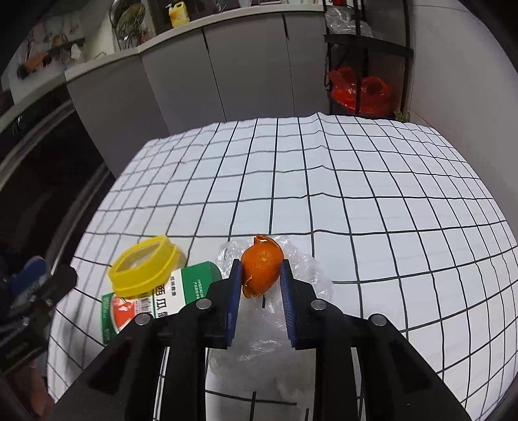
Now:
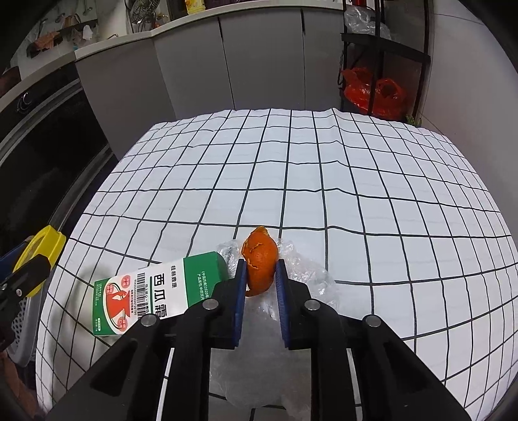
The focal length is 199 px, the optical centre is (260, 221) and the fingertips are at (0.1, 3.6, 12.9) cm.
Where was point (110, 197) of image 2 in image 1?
[110, 215]
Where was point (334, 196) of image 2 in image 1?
[320, 201]
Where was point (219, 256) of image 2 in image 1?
[212, 265]
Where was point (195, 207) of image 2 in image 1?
[190, 221]
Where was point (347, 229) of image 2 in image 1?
[333, 232]
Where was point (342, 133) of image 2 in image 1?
[327, 137]
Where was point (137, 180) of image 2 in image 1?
[134, 198]
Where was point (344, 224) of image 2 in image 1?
[329, 227]
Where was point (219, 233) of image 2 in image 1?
[213, 244]
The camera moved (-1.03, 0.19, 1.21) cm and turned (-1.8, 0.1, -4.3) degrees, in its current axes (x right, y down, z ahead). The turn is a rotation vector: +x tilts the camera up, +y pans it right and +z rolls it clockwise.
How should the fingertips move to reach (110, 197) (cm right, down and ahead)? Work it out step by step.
Same point in image 1: (110, 215)
Lens distortion: too large to triangulate
Depth ≈ 23.7 cm
Right of the camera ≈ -22.8 cm
Down from the camera ≈ -3.7 cm
Offset = (right, down, depth) - fingertips = (-22.8, -3.7, 23.7) - (0.1, 3.6, 12.9) = (-22.9, -7.3, 10.8) cm
Between the fingers? no
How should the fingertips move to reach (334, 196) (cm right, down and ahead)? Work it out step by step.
Same point in image 1: (320, 201)
Lens distortion: too large to triangulate
Depth ≈ 18.5 cm
Right of the camera ≈ 7.3 cm
Down from the camera ≈ -2.4 cm
Offset = (right, down, depth) - fingertips = (7.3, -2.4, 18.5) - (0.1, 3.6, 12.9) = (7.2, -6.0, 5.6) cm
Between the fingers? no
